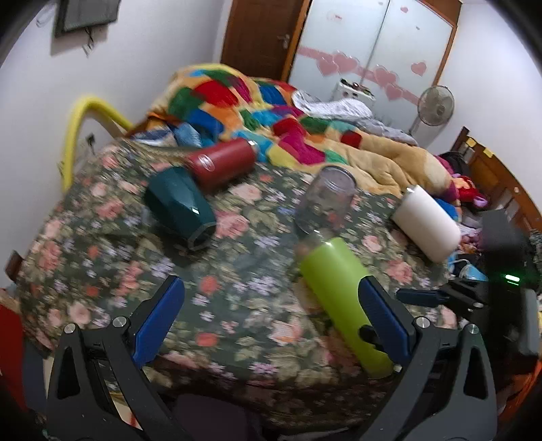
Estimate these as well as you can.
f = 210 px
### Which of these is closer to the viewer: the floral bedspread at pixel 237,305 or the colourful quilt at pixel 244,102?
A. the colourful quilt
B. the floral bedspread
B. the floral bedspread

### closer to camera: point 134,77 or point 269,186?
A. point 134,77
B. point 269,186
B. point 269,186

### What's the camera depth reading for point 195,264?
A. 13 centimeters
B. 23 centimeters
B. 23 centimeters

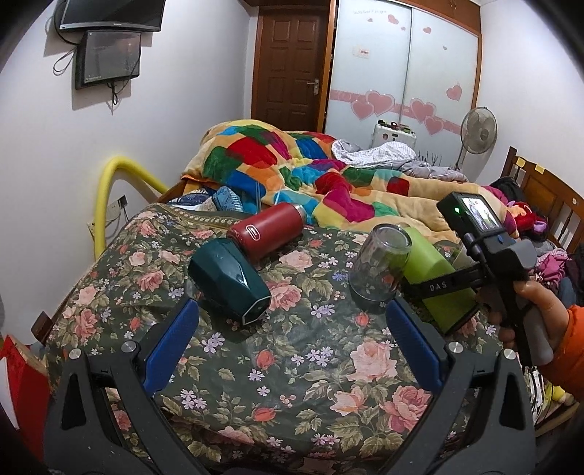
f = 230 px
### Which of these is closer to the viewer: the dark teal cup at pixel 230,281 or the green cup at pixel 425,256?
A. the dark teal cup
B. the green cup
A. the dark teal cup

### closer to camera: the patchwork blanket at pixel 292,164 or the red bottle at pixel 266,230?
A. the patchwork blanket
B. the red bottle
B. the red bottle

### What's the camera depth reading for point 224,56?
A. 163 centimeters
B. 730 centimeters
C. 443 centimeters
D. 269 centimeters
A. 163 centimeters

